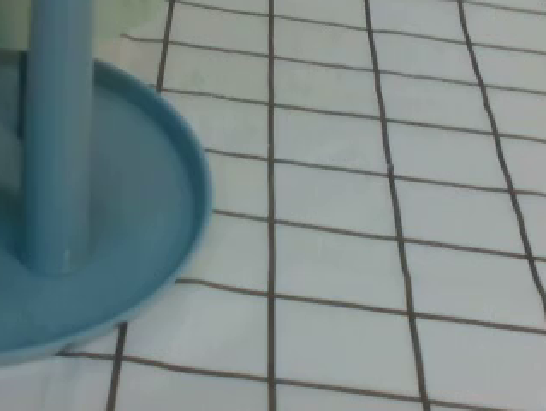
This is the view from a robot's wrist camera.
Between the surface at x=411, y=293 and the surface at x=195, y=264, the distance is 8 cm.
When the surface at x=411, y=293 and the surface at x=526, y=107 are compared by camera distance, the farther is the surface at x=526, y=107.
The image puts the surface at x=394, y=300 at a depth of 36 cm.
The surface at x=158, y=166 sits 39 cm from the camera.
